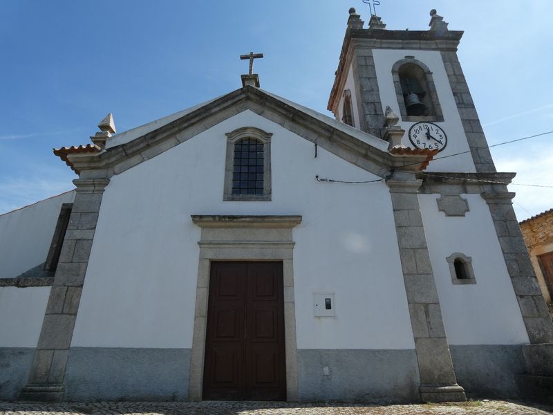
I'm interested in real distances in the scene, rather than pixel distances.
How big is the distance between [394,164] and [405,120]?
2.75 metres

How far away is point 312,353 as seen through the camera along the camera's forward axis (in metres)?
5.89

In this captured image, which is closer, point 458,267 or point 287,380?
point 287,380

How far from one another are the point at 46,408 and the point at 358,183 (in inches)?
260

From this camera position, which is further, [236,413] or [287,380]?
[287,380]

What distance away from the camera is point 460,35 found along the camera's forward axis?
423 inches

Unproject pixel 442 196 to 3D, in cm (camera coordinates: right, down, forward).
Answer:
(394, -25, 800)

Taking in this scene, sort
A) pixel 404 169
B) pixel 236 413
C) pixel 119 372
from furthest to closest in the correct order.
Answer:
pixel 404 169 → pixel 119 372 → pixel 236 413

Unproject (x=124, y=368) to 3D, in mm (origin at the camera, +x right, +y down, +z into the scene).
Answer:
(-2604, 2746, 5762)

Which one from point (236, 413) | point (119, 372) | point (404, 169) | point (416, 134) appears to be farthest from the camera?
point (416, 134)

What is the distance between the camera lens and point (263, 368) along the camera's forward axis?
19.6 feet

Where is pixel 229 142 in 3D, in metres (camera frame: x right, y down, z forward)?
(-1.07, -1.49, 7.76)

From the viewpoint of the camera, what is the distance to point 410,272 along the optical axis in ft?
21.1

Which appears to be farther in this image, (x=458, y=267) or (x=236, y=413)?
(x=458, y=267)

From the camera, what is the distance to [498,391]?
6305mm

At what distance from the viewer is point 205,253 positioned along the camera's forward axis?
659 centimetres

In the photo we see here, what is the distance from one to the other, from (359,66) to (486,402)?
8828 mm

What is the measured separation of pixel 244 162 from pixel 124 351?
14.5 ft

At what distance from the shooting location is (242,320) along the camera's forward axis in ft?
20.5

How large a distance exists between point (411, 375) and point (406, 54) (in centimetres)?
912

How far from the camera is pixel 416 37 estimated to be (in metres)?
10.6

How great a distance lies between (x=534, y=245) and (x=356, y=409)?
12.6m

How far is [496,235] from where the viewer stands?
7672 millimetres
